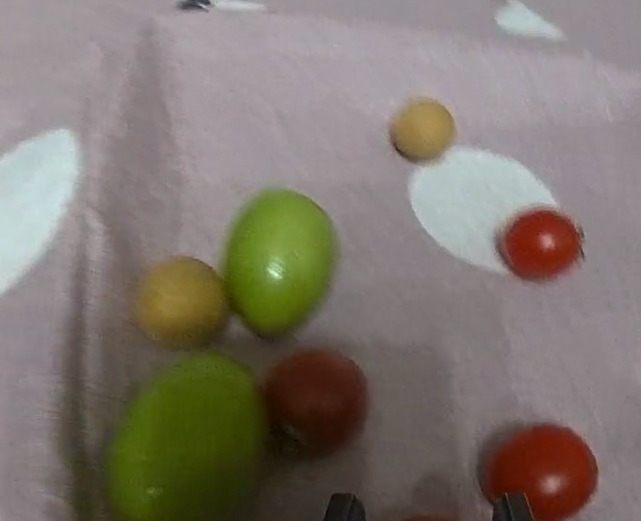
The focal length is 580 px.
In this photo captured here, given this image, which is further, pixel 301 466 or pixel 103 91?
pixel 103 91

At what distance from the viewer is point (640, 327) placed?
0.194 m

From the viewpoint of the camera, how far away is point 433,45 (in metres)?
0.269

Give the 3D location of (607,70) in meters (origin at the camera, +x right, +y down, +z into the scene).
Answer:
(0.153, -0.113, 0.285)

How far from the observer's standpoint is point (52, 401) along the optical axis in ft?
0.406

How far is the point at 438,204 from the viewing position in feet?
0.756

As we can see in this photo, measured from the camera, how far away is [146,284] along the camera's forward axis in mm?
158

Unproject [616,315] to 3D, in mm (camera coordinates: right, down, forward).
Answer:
(111, 19, 199)

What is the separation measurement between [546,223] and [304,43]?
13.6 centimetres

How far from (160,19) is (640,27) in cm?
40.2

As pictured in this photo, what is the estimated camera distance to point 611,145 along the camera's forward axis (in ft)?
0.860

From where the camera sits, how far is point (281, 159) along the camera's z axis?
0.750ft

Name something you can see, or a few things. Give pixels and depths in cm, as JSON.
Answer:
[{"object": "bright red tomato", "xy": [541, 473], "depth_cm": 13.3}, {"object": "small red tomato", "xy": [536, 245], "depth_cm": 19.7}, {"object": "tan ball", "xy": [182, 301], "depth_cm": 15.6}, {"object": "dark red tomato", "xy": [314, 401], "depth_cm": 14.3}]

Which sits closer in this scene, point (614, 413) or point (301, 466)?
point (301, 466)

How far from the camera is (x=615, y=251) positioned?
0.221 metres

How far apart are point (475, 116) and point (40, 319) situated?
0.209m

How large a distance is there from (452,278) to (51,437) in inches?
5.65

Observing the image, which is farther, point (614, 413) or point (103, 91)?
point (103, 91)
